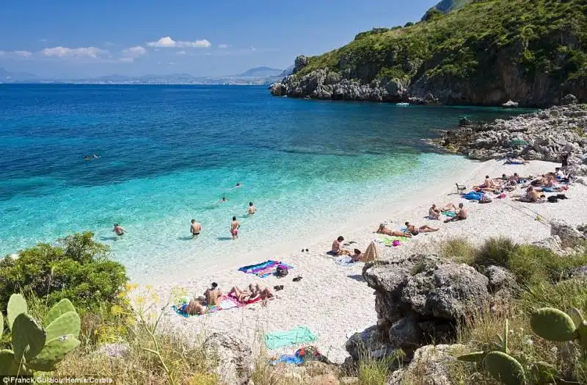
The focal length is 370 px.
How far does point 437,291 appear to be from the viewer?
629cm

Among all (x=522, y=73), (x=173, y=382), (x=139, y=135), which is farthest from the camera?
(x=522, y=73)

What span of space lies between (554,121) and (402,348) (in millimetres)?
41749

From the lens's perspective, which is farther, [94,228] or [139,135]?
[139,135]

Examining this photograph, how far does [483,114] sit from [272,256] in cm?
5478

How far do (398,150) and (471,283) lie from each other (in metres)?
29.8

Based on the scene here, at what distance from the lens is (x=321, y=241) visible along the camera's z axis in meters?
16.9

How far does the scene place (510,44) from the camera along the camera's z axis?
6962cm

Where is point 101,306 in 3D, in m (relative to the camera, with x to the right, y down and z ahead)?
(-3.65, 2.17, 7.09)

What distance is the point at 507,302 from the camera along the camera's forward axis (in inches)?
223

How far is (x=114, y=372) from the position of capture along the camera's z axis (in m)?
3.92

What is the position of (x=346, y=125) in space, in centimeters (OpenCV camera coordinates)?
(746, -941, 5222)

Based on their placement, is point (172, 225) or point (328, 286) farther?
point (172, 225)

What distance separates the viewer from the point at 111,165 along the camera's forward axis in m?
30.7

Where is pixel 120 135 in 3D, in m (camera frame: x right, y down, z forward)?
(-21.17, -6.97, 45.62)

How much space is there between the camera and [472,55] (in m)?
76.8

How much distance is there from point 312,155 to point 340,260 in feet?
66.5

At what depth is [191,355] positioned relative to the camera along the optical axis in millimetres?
4484

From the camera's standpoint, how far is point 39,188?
79.5 feet

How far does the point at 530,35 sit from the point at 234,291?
78.9 meters

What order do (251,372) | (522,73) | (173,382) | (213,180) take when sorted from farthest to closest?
1. (522,73)
2. (213,180)
3. (251,372)
4. (173,382)

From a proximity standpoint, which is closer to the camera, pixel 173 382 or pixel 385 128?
pixel 173 382

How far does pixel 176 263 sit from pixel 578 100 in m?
70.2
